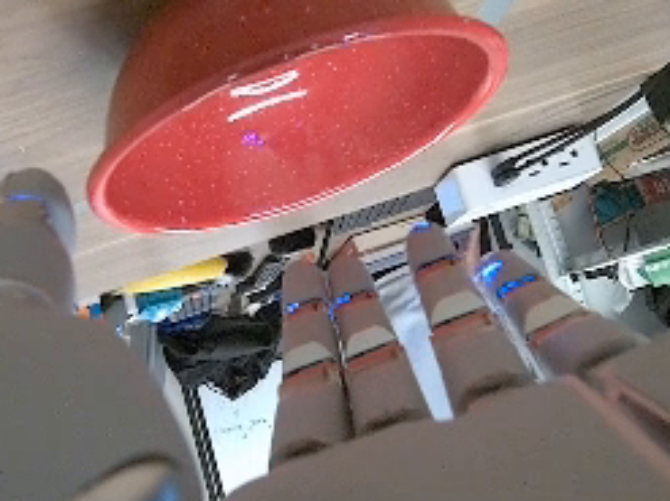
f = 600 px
Input: At which pixel can you see a bowl, and how far away, in m? Answer "absent" if you can't see it.
Output: <297, 88>, 0.289m
